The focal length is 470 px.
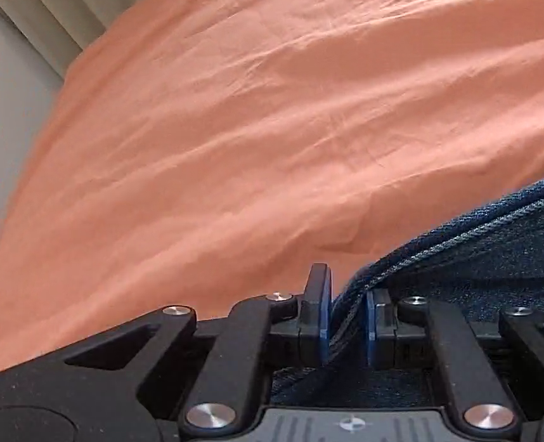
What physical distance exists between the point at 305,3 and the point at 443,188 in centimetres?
35.2

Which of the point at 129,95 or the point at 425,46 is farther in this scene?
the point at 129,95

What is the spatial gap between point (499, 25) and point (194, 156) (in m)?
0.292

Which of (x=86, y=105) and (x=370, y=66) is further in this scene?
(x=86, y=105)

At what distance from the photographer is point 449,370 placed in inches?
2.92

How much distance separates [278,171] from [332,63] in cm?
12.8

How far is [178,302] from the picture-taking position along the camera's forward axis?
1.108ft

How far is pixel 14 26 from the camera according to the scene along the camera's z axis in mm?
1440

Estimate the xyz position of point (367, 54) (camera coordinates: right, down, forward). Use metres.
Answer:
(0.082, -0.146, 0.399)

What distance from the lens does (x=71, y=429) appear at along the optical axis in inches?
2.40

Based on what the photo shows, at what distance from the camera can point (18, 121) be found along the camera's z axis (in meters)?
1.324

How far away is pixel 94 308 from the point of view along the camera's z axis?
1.225 feet

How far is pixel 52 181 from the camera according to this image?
60.8cm

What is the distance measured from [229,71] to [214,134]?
0.348 ft

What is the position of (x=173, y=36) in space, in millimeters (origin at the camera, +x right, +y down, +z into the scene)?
(-160, -279, 695)

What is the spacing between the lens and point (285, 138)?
383 millimetres

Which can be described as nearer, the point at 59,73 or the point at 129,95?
the point at 129,95

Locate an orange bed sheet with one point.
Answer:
(350, 59)
